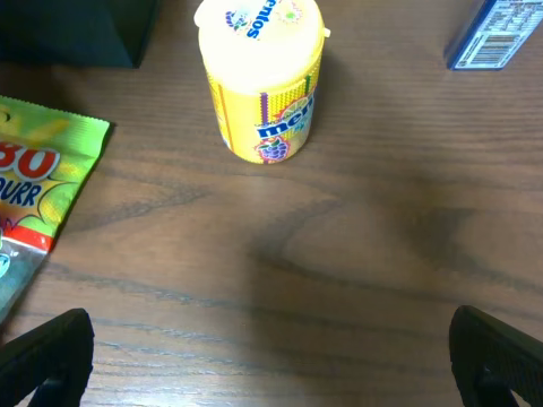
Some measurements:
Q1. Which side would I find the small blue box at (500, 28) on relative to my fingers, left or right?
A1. Right, that's it.

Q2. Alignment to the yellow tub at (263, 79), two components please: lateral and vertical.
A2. Just 1 mm to the left and 54 mm up.

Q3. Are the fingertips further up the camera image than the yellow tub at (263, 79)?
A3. No.

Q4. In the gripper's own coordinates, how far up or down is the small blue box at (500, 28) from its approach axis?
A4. Roughly 75 mm up.

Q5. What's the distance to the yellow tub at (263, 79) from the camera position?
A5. Around 156 mm.

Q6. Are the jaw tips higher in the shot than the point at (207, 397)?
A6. Yes.

